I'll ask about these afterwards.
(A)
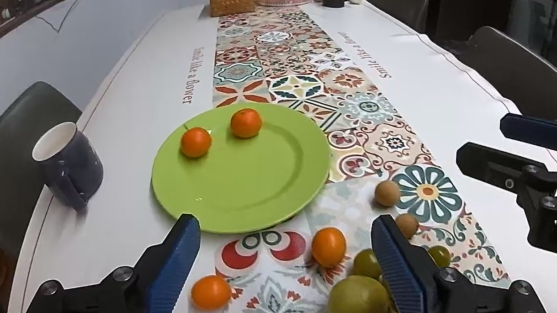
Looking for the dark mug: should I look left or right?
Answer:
left
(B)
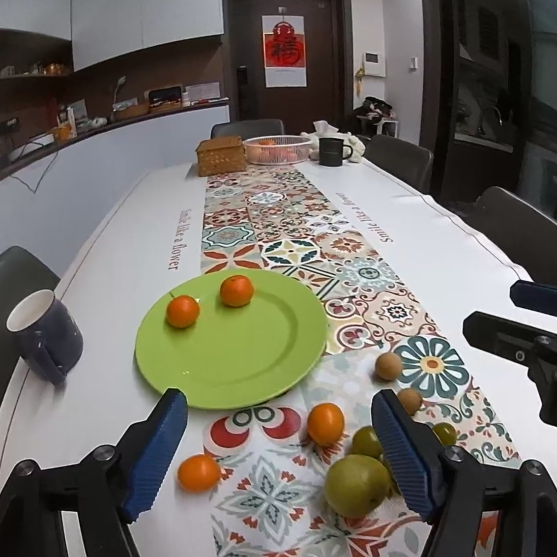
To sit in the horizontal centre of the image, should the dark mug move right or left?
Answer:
right
